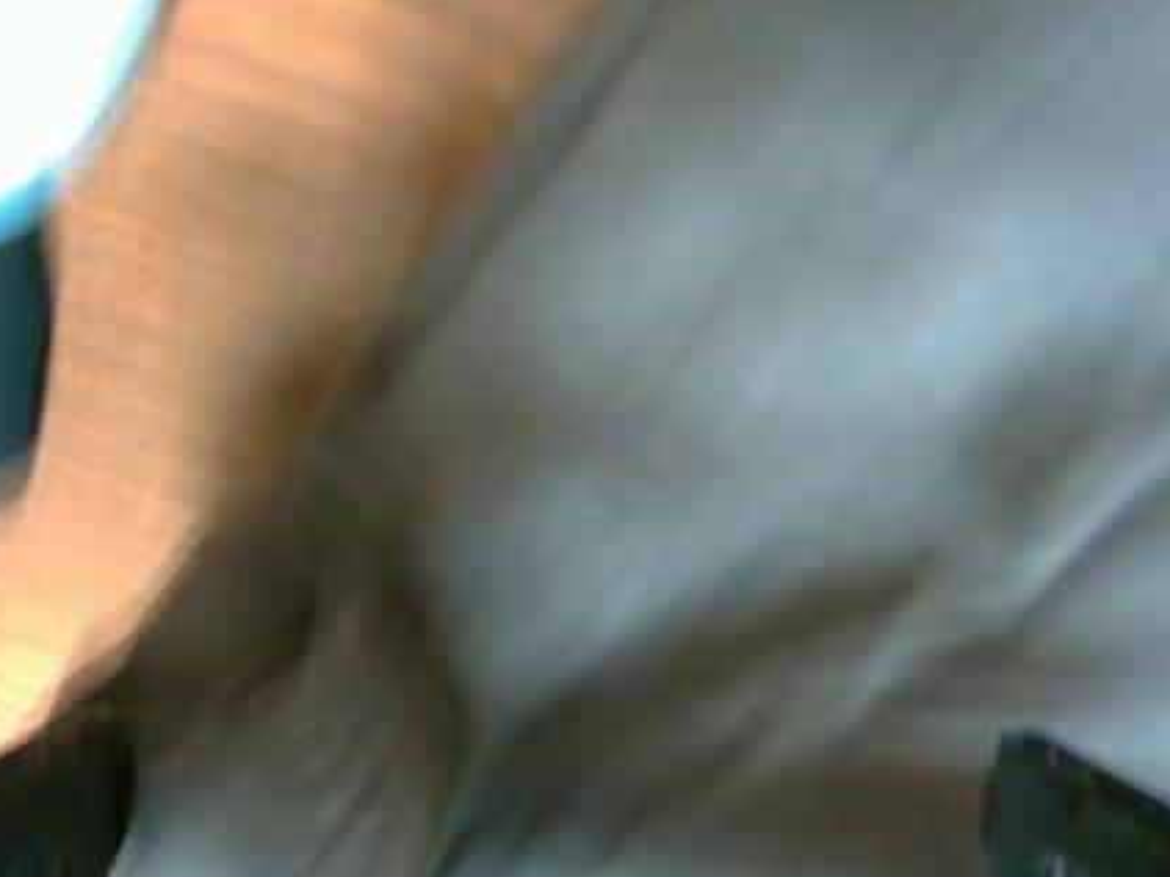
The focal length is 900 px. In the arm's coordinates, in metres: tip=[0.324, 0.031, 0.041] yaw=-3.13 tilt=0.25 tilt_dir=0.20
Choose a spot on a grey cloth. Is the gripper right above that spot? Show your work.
Grey cloth: pixel (886, 432)
Spot straight below the gripper: (638, 515)
Error right in the picture ≈ 0.033 m
Error up in the picture ≈ 0.019 m
Picture right, in the arm's axes = (cos(yaw), sin(yaw)) = (cos(-3.13), sin(-3.13)) = (-1.000, -0.012)
Picture up, in the arm's axes = (-sin(yaw), cos(yaw)) = (0.012, -1.000)
Move = error right × picture right + error up × picture up = 0.033 × (-1.000, -0.012) + 0.019 × (0.012, -1.000) = (-0.033, -0.019) m
New position = tip + move = (0.324, 0.031) + (-0.033, -0.019) = (0.291, 0.012) m
Length of the move = √((-0.033)² + (-0.019)²) = 0.038 m
Lined up (within 0.02 m)? 0.038 ≥ 0.02, so no
